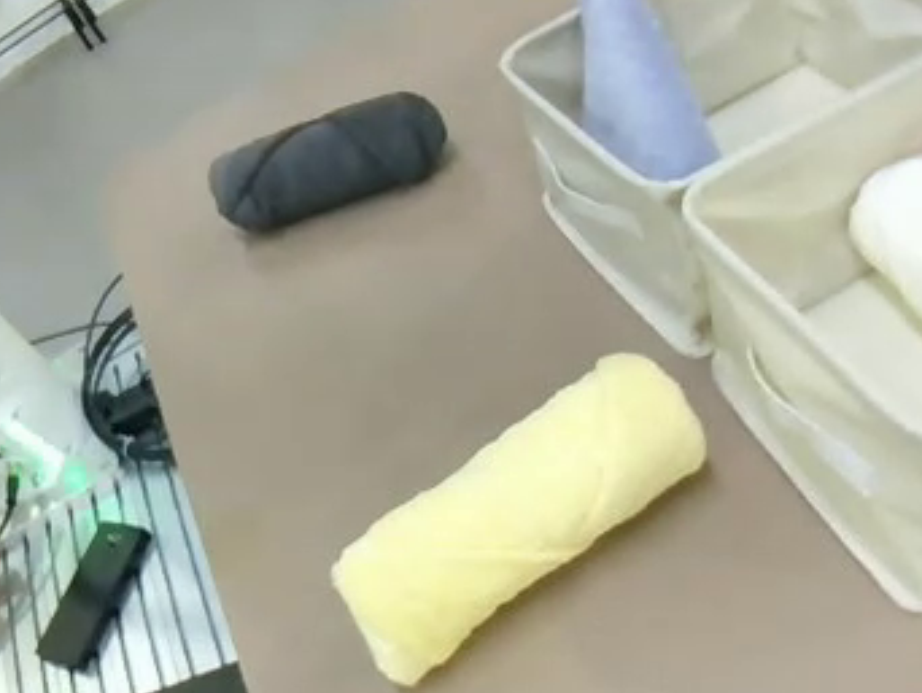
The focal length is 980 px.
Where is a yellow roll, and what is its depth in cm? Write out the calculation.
Pixel: (575, 470)
Edges: (362, 628), (678, 389)
Apparent size = √((678 − 362)² + (628 − 389)²) = 396 px
Physical size ≈ 21.7 cm
Depth = focal length × physical size / apparent size = 980 × 21.7 / 396 = 53.7 cm
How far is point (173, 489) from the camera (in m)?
0.950
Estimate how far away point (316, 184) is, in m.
0.820
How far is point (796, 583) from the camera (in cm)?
49.3
